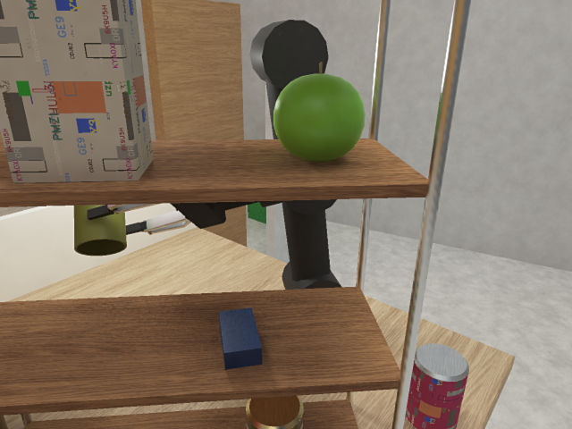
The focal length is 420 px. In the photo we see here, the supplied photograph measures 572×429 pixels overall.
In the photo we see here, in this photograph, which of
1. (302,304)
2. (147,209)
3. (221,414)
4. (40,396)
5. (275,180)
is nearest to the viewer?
(275,180)

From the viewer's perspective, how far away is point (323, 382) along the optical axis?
409mm

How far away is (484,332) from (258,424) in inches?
67.74

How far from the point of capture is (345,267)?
7.895 ft

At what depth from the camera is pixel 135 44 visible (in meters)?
0.338

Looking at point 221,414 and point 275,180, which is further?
point 221,414

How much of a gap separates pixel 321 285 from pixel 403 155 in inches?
81.27

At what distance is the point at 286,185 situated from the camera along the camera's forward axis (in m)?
0.329

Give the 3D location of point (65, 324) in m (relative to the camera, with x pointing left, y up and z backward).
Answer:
(0.254, -0.127, -0.486)

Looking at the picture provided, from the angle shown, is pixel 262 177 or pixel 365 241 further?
pixel 365 241

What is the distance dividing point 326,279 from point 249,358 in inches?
12.78

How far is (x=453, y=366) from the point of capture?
1.883 ft

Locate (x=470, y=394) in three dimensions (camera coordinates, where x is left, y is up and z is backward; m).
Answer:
(-0.294, -0.287, -0.672)

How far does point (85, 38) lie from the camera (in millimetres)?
292

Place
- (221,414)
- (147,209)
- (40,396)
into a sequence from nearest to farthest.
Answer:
(40,396) < (221,414) < (147,209)

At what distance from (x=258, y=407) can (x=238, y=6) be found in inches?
78.89

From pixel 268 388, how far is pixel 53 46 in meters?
0.335

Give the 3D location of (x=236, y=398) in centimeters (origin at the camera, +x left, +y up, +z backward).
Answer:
(4.7, -17.5, -40.1)

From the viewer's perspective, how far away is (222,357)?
0.438 meters

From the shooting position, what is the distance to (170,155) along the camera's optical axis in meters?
0.412

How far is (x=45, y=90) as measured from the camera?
0.992 ft

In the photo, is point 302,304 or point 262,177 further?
point 302,304

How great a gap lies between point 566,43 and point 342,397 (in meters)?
2.207
